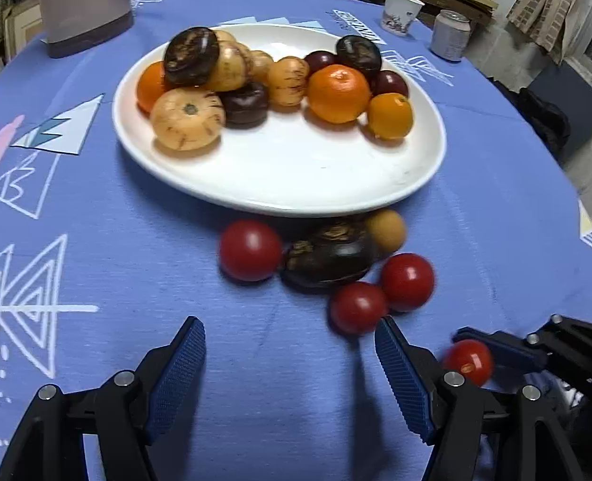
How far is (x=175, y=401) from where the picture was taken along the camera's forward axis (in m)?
0.080

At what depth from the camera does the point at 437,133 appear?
195mm

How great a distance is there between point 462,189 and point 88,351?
0.285 m

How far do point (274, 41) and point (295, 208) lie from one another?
23.8cm

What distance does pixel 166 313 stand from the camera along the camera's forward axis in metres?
0.132

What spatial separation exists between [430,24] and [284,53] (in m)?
1.418

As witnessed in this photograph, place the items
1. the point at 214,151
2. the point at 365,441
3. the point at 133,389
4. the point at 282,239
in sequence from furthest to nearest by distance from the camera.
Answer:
1. the point at 214,151
2. the point at 282,239
3. the point at 365,441
4. the point at 133,389

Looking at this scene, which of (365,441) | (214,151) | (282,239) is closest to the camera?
(365,441)

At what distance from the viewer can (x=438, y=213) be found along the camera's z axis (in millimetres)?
195

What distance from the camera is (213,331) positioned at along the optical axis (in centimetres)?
13.2

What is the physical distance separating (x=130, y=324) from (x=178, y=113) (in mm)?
121

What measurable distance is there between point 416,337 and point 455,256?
68 mm

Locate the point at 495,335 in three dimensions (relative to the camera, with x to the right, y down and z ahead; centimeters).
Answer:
(11.5, 5.3, 13.1)

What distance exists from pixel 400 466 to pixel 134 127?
253mm

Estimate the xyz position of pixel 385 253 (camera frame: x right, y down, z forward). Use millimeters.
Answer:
(50, 7, 156)

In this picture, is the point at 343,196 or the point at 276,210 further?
the point at 343,196

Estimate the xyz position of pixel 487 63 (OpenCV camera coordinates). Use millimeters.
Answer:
(1138, -1054, 1205)

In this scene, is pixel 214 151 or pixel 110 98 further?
pixel 110 98

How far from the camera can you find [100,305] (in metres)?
0.126

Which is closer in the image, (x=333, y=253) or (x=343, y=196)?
(x=333, y=253)

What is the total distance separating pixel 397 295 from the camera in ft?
0.447

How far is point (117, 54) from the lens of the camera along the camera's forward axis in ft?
0.862

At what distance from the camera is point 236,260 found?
0.132 metres
